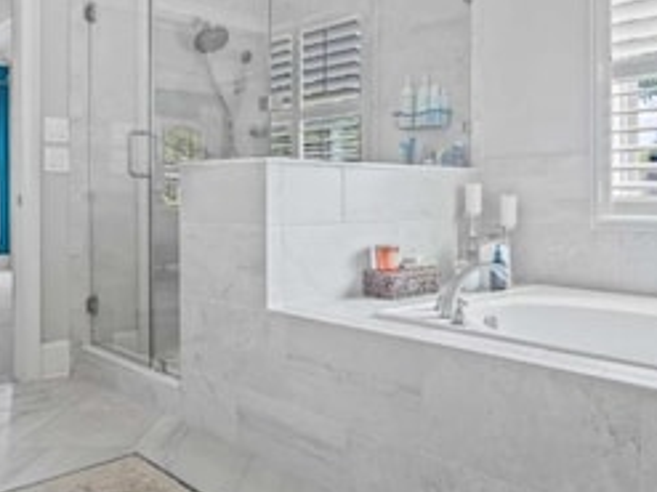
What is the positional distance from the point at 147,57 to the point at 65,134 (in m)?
0.64

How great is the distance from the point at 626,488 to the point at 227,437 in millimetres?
1451

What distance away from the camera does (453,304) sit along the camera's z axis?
6.70ft

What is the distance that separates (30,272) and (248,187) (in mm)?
1528

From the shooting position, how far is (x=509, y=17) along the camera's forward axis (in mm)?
2752

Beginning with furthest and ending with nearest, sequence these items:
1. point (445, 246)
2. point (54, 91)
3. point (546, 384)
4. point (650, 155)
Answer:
point (54, 91) > point (445, 246) > point (650, 155) > point (546, 384)

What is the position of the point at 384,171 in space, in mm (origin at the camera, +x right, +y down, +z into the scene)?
(216, -293, 2629)

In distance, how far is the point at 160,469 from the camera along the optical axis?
7.61 feet

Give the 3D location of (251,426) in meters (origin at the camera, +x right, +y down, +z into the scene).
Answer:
(-0.25, 0.58, 2.40)

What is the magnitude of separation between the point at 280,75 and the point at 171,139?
1.94 ft

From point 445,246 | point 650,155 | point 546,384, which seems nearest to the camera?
point 546,384

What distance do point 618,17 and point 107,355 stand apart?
2587 millimetres

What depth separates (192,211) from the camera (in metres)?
2.65

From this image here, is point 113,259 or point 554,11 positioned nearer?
point 554,11

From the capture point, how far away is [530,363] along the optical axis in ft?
5.15

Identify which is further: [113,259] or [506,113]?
[113,259]

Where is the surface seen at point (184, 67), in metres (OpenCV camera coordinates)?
(-0.60, -0.77, 2.94)

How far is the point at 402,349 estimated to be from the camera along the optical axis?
186cm

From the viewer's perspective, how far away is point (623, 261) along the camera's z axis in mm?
2489

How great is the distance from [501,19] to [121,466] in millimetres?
2166

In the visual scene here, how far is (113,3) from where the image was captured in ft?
10.8

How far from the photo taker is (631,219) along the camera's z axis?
244 cm

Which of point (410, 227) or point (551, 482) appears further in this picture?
point (410, 227)
